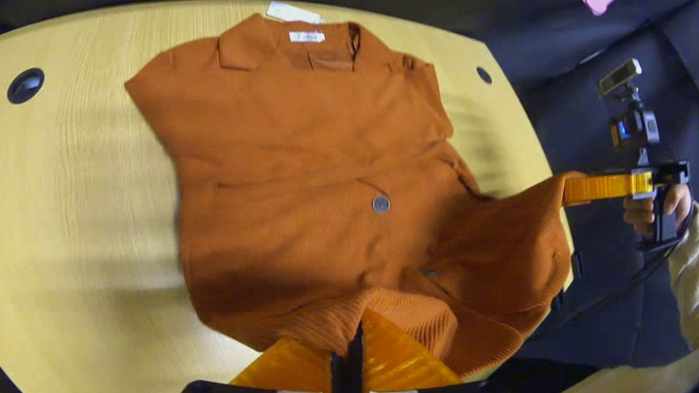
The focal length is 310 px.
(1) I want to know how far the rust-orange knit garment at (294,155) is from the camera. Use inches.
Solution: The rust-orange knit garment at (294,155) has a depth from the camera of 11.8 inches.
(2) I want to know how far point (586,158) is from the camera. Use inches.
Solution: Point (586,158) has a depth from the camera of 35.2 inches.
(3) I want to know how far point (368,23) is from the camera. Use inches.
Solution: Point (368,23) has a depth from the camera of 17.7 inches.
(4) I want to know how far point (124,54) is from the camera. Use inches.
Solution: Point (124,54) has a depth from the camera of 9.9 inches.
